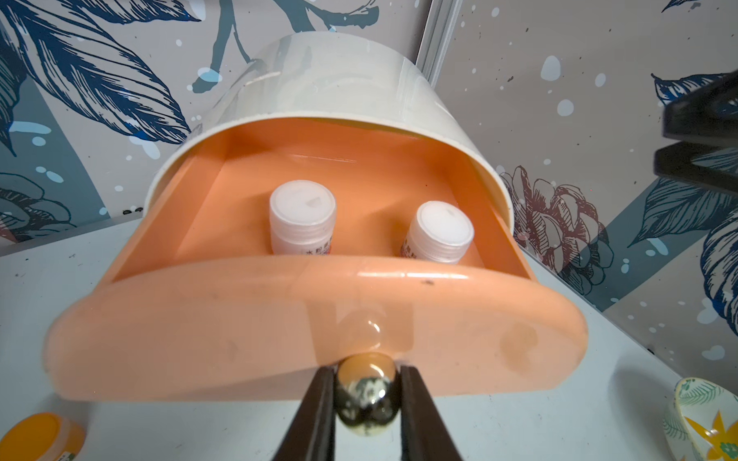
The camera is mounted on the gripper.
Depth reading at the surface at (185,321) in centimeters? 7.5 cm
whats closer to the camera the surface at (131,23) or the glossy peach drawer seen at (239,335) The glossy peach drawer seen at (239,335)
How far into the scene is the surface at (462,86), counting from the camera in centimeters? 54.6 cm
What distance is the surface at (103,292) from the camera at in centimeters? 7.5 cm
What's the distance to the surface at (317,326) from the camera position in centimeters? 8.0 cm
How far into the scene is the surface at (487,113), counting from the camera in centimeters? 52.5 cm
depth from camera for the surface at (316,271)
(in centimeters) 7.1 cm
